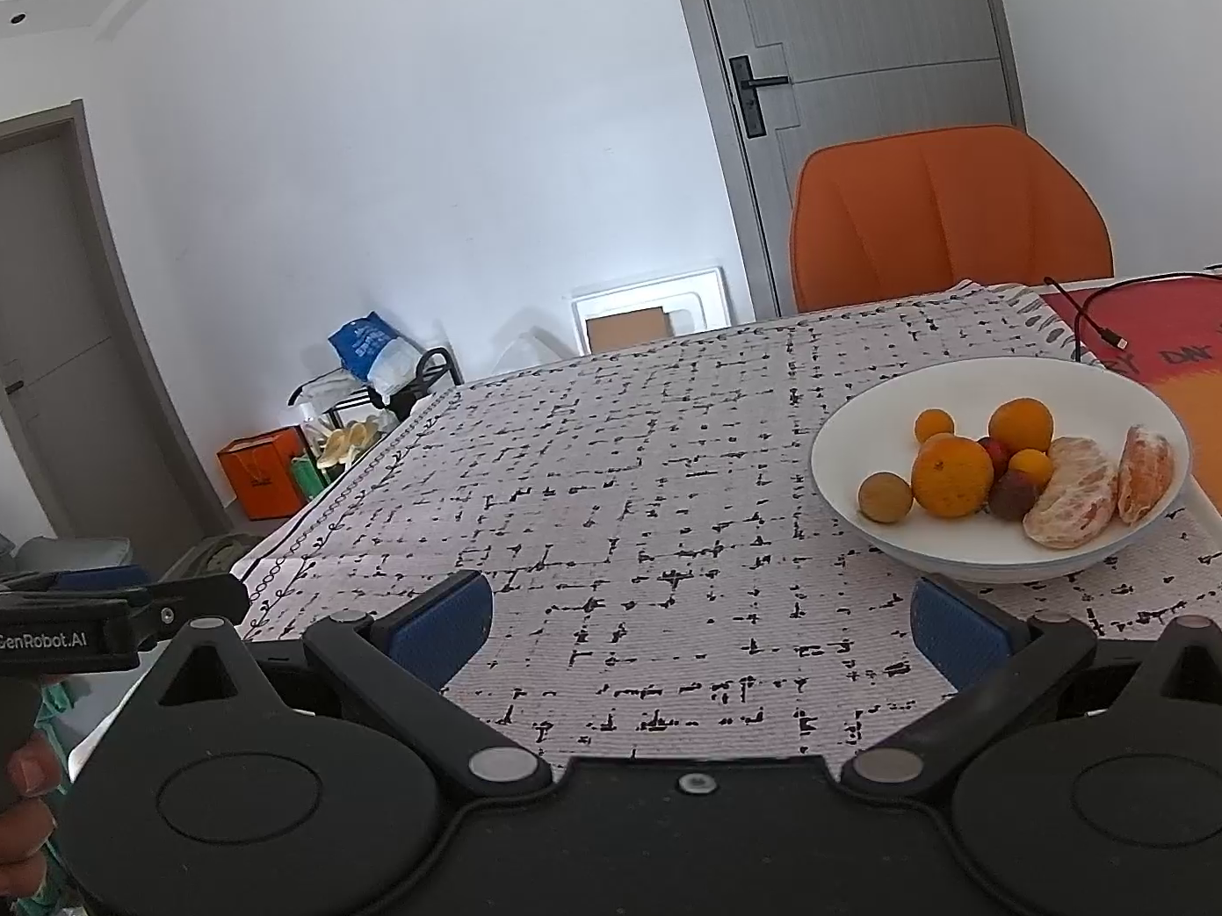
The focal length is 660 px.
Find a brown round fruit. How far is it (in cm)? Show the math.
Position in the image: (886, 499)
Edges: (857, 498), (913, 498)
Size in pixels = 913 - 857 = 56 px
Actual size ≈ 2.8 cm
Distance = focal length · actual size / size in pixels = 660 · 2.8 / 56 = 33.0 cm
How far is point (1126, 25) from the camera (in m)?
0.879
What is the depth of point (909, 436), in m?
0.385
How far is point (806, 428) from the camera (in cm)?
45.3
